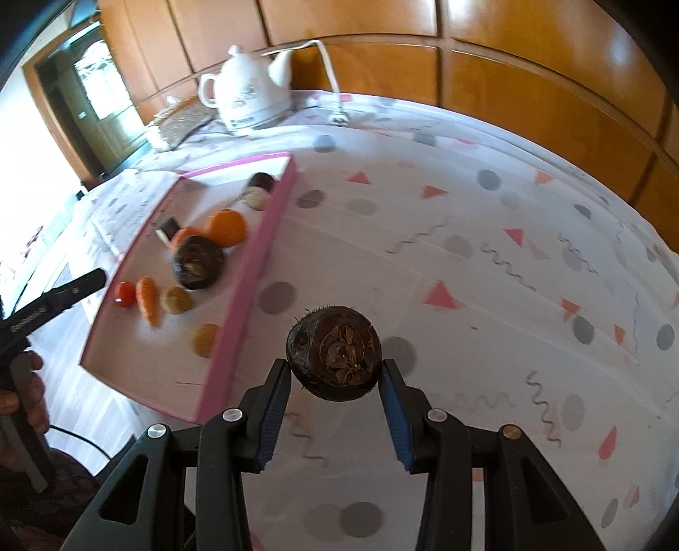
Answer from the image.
At which pixel can you see a patterned tablecloth, and how far away, in centimeters?
Answer: [488, 276], 19.6 cm
the camera and the pink-rimmed tray at [255, 254] more than 38 cm apart? True or false?
Answer: false
